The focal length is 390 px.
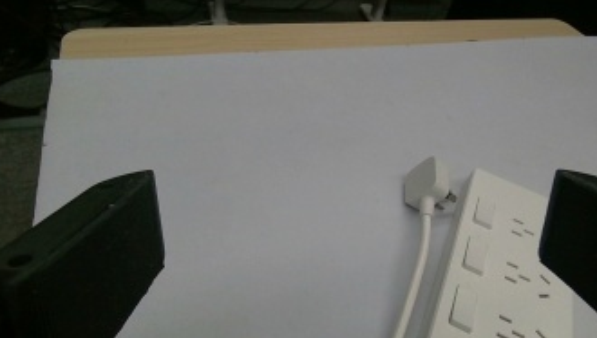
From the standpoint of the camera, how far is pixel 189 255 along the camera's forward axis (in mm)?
273

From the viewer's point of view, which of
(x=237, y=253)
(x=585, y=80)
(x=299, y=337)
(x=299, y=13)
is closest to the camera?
(x=299, y=337)

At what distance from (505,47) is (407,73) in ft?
0.615

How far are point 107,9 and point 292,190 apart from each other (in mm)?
1630

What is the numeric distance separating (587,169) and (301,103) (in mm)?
299

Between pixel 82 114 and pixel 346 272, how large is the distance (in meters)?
0.264

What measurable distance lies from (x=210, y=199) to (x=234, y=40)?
0.260 m

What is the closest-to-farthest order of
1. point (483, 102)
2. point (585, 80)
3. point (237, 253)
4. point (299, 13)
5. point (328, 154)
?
point (237, 253)
point (328, 154)
point (483, 102)
point (585, 80)
point (299, 13)

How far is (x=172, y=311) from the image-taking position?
0.246 metres

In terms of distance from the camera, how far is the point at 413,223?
312mm

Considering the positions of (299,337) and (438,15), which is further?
(438,15)

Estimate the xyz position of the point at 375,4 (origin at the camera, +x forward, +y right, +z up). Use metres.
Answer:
(1.777, 0.350, 0.745)

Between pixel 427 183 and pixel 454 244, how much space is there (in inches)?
2.10

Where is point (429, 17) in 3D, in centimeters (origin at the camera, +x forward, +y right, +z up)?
(192.4, 65.2, 75.3)

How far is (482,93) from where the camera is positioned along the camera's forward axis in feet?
1.470

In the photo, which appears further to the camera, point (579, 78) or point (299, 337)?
point (579, 78)

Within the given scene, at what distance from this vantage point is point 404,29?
1.862 feet

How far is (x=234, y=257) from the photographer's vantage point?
0.276m

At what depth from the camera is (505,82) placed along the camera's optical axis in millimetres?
471

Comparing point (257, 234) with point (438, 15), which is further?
point (438, 15)

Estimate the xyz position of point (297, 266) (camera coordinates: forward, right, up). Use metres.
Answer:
(0.275, 0.000, -0.069)

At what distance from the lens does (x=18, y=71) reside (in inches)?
52.62

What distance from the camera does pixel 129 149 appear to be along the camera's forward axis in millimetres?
334
